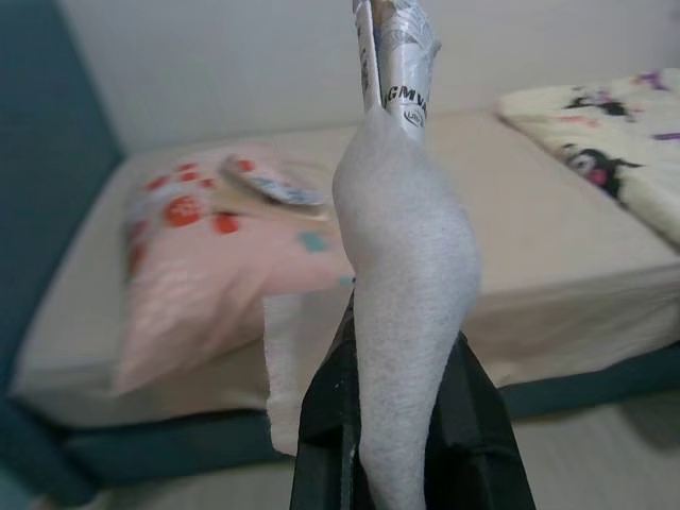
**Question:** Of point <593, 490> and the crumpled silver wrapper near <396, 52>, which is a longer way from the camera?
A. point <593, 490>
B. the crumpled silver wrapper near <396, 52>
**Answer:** A

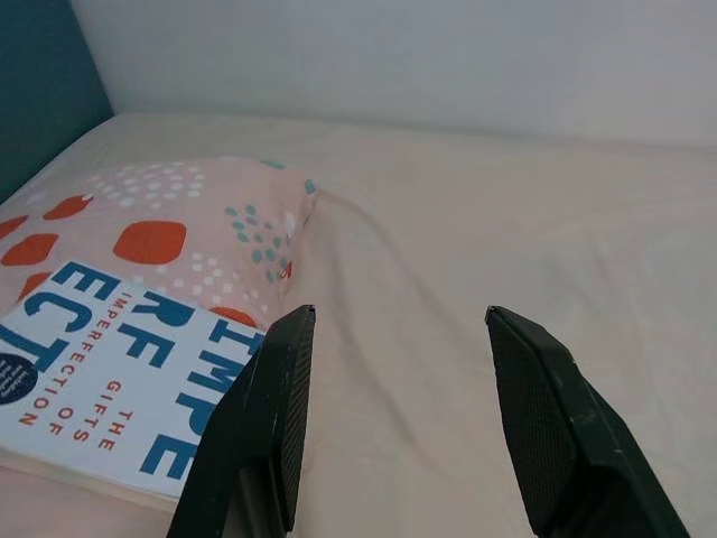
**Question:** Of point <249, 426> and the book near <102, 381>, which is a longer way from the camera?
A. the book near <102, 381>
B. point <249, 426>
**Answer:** A

